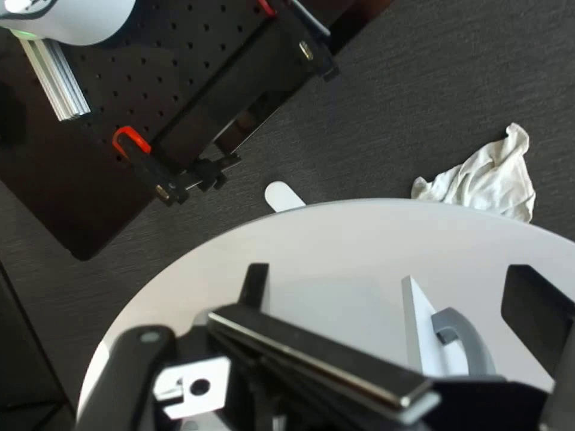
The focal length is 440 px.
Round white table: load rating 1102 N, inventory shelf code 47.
Input: Out of pixel (414, 240) and the white cloth located at (486, 179), which one is the farther away? Answer in a sentence.
Output: The white cloth located at (486, 179) is further away.
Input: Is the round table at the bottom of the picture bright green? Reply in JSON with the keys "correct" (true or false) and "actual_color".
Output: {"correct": false, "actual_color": "white"}
Input: Who's closer to the camera, pixel (272, 206) or pixel (166, 51)? Answer in a sentence.
Output: The nearer one is pixel (166, 51).
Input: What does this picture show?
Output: A view looking down past a black gripper at a round white table, with a crumpled piece of white cloth on the dark floor and a black perforated platform with red and black fittings nearby.
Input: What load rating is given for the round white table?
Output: The load rating given for the table is 1102 N.
Input: how much further back is pixel (6, 273) compared to pixel (571, 406)
Round it. Tell me briefly.
Output: About 169 centimetres further away.
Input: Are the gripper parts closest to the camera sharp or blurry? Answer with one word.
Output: Blurry
